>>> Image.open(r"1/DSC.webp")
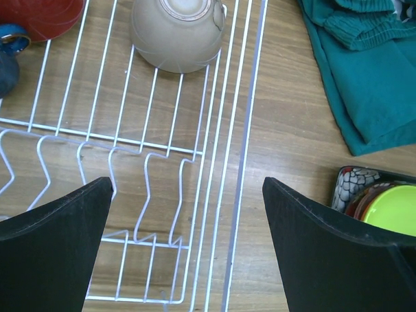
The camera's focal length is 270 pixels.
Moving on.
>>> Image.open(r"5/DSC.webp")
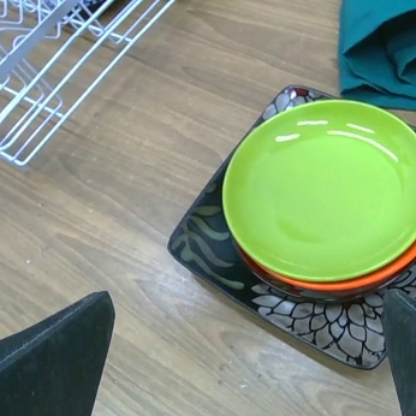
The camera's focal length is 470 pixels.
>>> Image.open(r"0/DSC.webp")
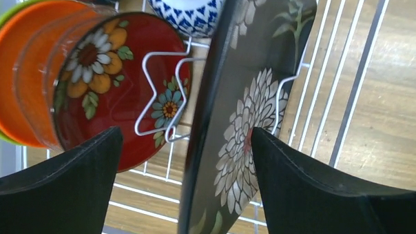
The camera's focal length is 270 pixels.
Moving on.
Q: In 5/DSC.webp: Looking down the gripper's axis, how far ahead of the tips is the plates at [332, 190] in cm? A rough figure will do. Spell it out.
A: seventeen centimetres
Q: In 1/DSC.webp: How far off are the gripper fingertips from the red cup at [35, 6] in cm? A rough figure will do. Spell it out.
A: twenty-four centimetres
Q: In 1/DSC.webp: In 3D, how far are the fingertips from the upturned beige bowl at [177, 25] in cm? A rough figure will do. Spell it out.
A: eighteen centimetres
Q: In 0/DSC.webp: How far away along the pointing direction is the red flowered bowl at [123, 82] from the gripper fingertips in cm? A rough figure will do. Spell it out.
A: ten centimetres
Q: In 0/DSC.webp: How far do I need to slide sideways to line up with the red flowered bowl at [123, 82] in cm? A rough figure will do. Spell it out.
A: left six centimetres
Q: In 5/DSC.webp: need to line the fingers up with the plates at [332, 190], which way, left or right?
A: right
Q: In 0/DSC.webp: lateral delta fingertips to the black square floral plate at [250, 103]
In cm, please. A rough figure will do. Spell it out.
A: right four centimetres
